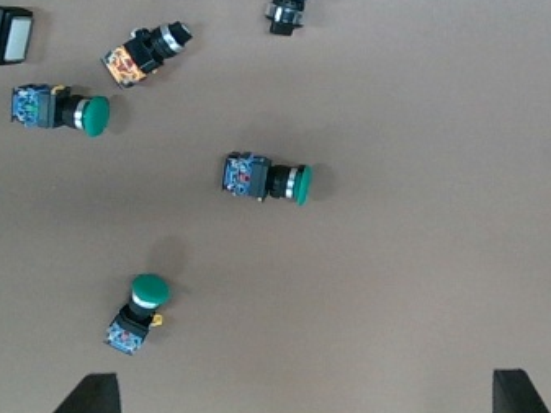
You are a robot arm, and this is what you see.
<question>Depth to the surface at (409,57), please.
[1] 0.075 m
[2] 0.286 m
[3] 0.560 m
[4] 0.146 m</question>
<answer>3</answer>
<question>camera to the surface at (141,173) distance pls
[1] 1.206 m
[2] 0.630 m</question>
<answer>2</answer>
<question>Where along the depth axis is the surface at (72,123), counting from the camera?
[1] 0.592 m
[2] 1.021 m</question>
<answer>1</answer>
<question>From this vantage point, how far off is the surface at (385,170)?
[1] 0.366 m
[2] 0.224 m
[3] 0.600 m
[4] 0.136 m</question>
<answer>3</answer>
